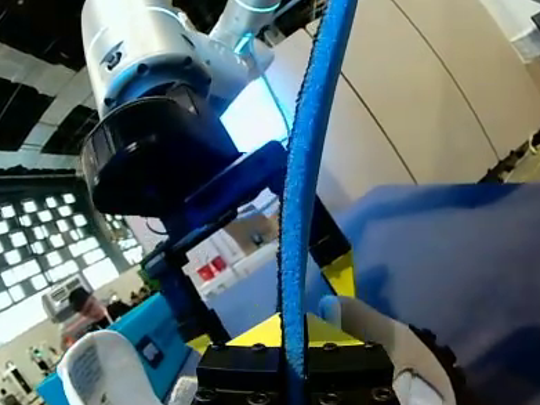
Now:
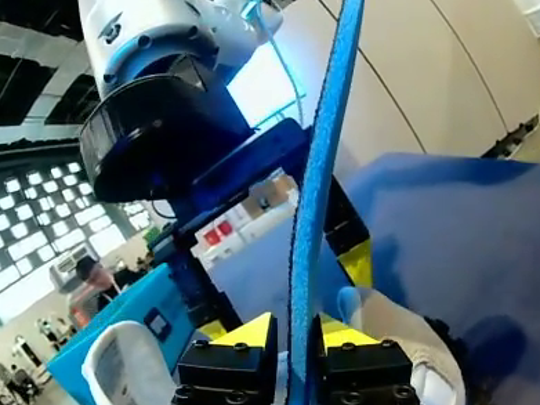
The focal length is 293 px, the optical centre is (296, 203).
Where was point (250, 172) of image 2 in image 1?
[239, 191]
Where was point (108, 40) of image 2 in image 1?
[109, 67]
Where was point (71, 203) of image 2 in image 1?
[65, 234]
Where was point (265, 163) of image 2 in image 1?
[253, 183]
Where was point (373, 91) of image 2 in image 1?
[363, 126]
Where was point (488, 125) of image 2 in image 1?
[479, 154]
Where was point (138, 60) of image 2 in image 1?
[137, 86]
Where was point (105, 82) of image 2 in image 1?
[105, 105]
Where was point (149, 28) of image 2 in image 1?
[148, 56]
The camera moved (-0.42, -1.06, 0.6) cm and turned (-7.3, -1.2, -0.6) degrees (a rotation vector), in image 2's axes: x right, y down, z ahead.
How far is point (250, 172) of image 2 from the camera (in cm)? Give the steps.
In image 1: (239, 191)
Lens distortion: small
Without the rotation = (239, 191) rotated by (7.3, 1.2, 0.6) degrees = (245, 153)
Parallax in y = 153 − 172 = -19 px
Pixels from centre = 153 − 203 = -50 px
Depth = (focal length × move down − pixels from centre × move ahead) ÷ parallax = (293 × (-1.06) − (-50) × 0.6) ÷ (-19) = (-310.58 − (-30)) ÷ (-19) = -280.58 ÷ (-19) = 14.8 cm
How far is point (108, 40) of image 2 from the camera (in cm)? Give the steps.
In image 1: (109, 67)
Lens distortion: too large to triangulate
Depth ≈ 14.5 cm
